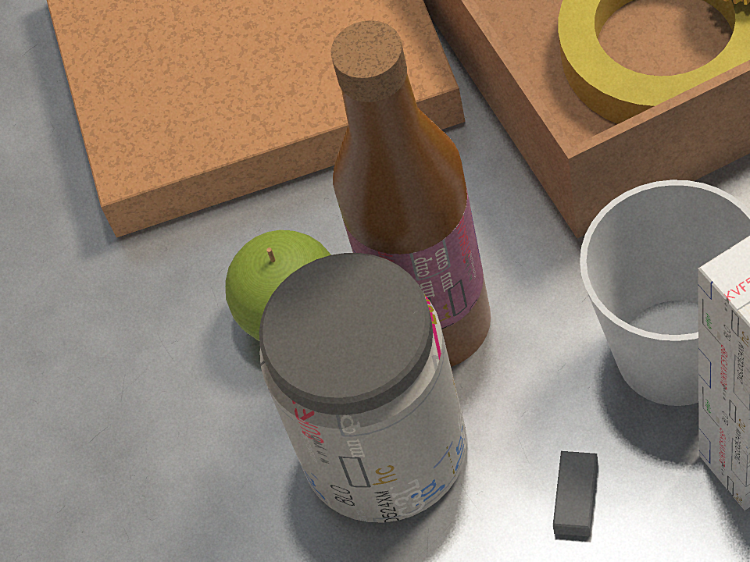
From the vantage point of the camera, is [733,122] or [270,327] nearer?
[270,327]

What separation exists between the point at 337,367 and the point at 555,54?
0.999 ft

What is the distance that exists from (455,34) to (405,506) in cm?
28.2

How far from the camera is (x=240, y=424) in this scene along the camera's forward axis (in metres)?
0.971

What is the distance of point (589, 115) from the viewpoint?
103.3 centimetres

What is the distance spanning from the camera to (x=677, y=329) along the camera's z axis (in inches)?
37.65

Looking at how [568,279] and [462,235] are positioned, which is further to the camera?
[568,279]

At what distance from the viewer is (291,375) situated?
0.831m

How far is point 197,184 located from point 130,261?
0.185 ft

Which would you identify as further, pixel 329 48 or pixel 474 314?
pixel 329 48

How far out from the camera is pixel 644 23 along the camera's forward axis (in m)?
1.059

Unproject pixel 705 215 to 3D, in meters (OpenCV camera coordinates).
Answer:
(0.158, -0.031, 0.908)

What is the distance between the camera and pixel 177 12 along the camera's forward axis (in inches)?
42.31

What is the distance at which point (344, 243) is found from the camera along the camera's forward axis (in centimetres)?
101.8

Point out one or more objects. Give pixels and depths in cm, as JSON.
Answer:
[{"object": "cup", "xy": [658, 279], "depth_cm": 95.1}, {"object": "jar", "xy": [363, 386], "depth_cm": 82.3}]

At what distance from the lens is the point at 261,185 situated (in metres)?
1.039

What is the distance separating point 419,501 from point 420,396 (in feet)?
0.302

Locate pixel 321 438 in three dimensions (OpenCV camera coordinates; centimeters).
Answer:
(-2.4, 7.1, 85.0)
